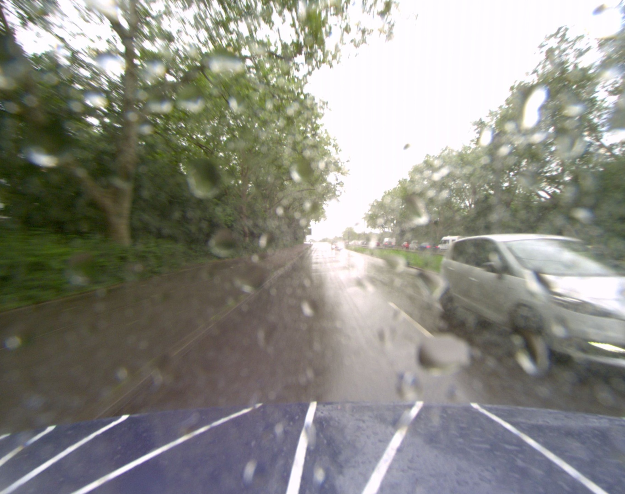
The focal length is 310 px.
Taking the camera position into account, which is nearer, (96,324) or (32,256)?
(96,324)

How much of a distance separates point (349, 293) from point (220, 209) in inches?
649

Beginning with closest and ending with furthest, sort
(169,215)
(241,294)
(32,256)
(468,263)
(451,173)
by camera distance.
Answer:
(468,263) < (32,256) < (241,294) < (169,215) < (451,173)

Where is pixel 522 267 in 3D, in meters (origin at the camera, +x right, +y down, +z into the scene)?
(3.77, 0.38, 5.63)

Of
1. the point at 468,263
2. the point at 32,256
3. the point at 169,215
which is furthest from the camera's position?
the point at 169,215

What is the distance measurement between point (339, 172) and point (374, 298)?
31141mm

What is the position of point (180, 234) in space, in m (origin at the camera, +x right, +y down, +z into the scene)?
(-8.34, -0.80, 19.79)

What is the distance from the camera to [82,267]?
27.0 ft

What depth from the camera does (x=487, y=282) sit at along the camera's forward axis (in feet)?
16.2

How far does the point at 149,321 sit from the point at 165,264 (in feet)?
23.6

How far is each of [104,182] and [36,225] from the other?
4.16 m

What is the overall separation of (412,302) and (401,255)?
48.0ft

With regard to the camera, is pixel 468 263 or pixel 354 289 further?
pixel 354 289

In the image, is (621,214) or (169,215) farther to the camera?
(621,214)

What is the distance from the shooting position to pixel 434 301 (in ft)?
23.8

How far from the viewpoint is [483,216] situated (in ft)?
155

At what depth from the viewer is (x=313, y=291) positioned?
400 inches

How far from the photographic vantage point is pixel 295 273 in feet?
53.2

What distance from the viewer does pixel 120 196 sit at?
10.2 m

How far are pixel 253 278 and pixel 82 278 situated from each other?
242 inches

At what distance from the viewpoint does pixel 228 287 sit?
1080 cm

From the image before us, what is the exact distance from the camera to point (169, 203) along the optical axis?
18.1m

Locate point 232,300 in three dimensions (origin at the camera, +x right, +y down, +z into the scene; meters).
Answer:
(-2.17, 1.45, 8.50)
